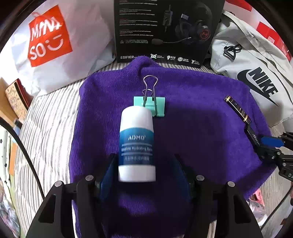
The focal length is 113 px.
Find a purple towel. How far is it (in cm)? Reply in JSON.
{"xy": [197, 128], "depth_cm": 15.0}
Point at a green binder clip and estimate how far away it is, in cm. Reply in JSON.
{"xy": [153, 106], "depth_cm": 14.6}
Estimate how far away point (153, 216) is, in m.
0.095
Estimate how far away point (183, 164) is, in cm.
9.3
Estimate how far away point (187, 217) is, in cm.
9.2
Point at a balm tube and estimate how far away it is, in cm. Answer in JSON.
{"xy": [136, 144], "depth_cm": 9.9}
